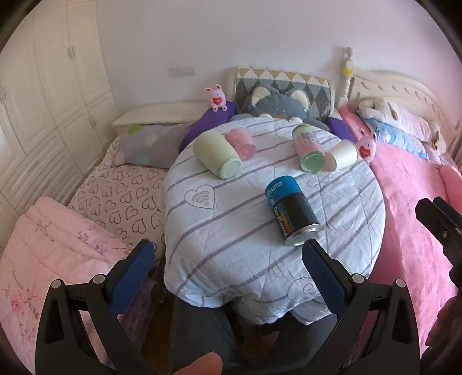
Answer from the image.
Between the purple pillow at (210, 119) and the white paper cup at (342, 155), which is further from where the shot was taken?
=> purple pillow
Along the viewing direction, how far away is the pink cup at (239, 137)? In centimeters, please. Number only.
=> 41.9
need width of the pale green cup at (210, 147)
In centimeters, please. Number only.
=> 7.1
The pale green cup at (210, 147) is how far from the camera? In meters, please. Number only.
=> 0.377
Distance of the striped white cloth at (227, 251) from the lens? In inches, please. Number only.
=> 11.1
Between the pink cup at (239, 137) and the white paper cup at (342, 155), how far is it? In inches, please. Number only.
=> 10.4
